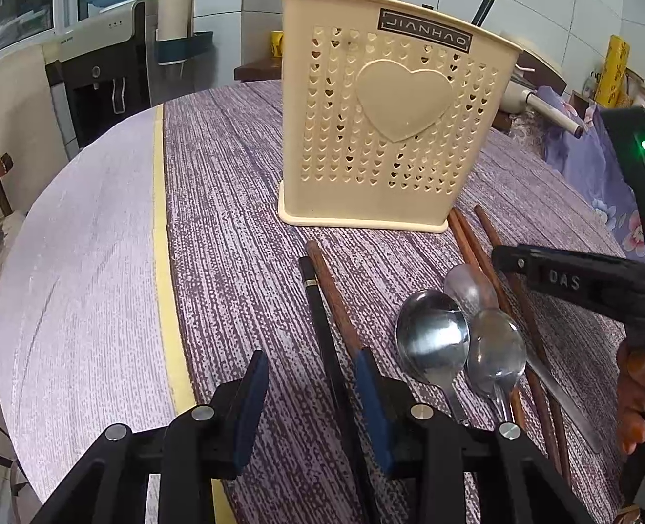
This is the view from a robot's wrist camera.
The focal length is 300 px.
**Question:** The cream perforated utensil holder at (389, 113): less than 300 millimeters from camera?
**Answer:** yes

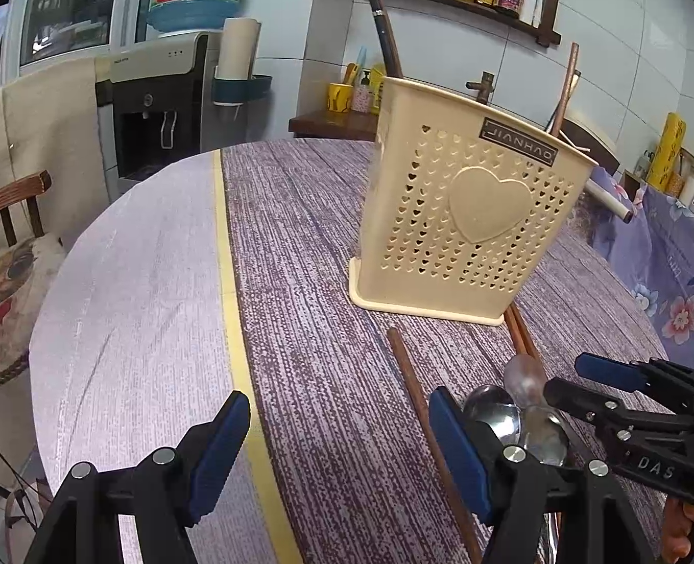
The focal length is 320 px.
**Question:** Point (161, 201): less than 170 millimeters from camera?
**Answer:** no

